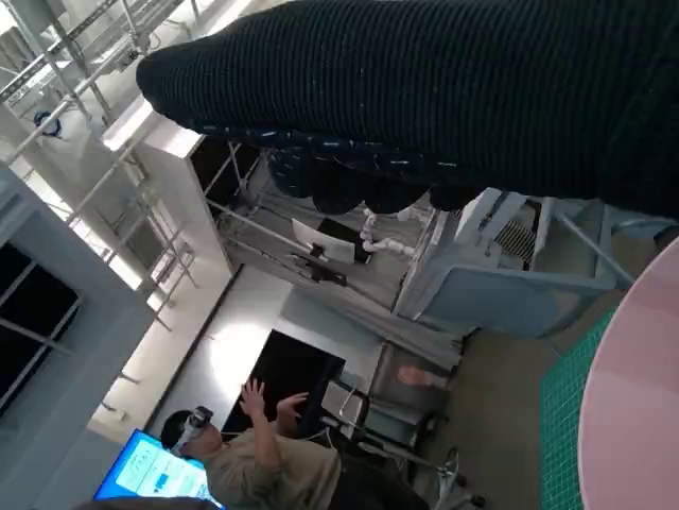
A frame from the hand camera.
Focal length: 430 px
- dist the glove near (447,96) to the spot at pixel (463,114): 0.004 m
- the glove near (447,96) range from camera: 0.072 m
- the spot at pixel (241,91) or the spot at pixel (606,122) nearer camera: the spot at pixel (606,122)
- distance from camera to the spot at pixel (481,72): 0.069 m
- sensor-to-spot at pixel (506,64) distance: 0.067 m
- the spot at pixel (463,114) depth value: 0.072 m
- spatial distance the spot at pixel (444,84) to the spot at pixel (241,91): 0.039 m
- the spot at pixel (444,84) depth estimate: 0.071 m
